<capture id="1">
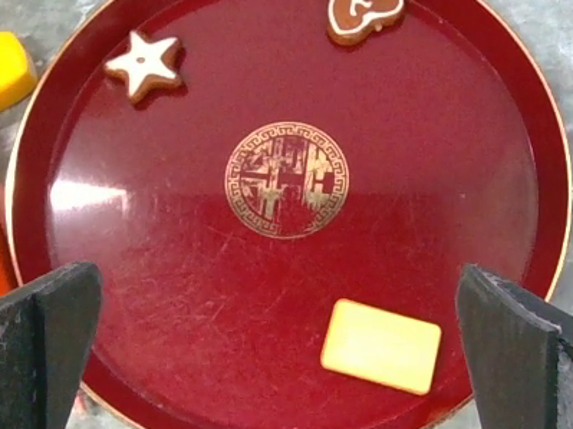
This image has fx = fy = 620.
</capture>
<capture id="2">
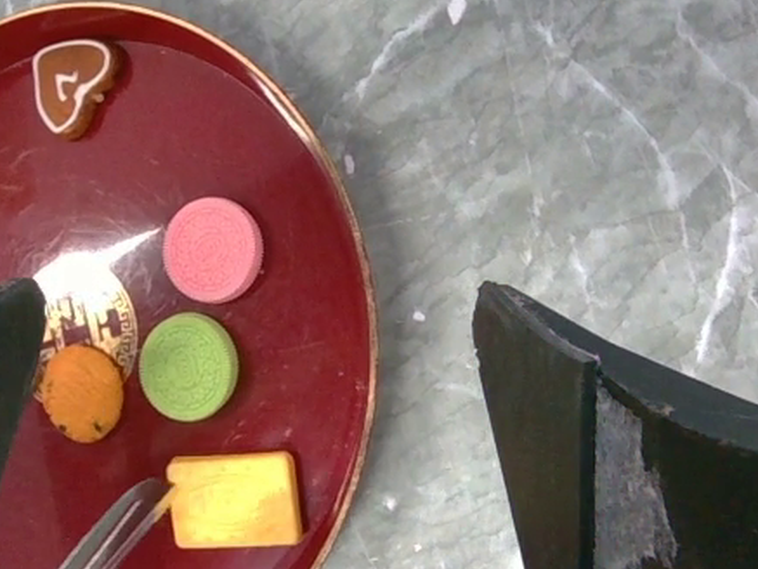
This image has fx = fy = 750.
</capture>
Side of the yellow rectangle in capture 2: left.
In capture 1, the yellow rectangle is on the right.
